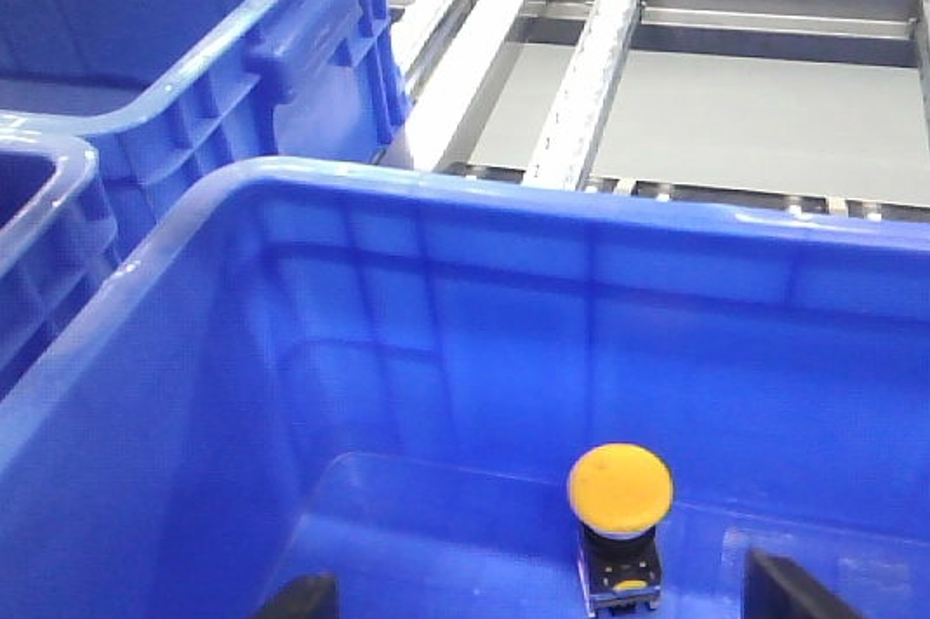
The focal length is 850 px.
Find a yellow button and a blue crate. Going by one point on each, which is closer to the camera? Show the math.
Yellow button: at (619, 484), depth ≈ 30.2 cm
Blue crate: at (348, 369), depth ≈ 36.4 cm
Depths: 30.2 < 36.4
Closer to the camera: yellow button
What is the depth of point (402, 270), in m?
0.31
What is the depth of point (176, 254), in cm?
27.3
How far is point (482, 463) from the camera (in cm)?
39.1
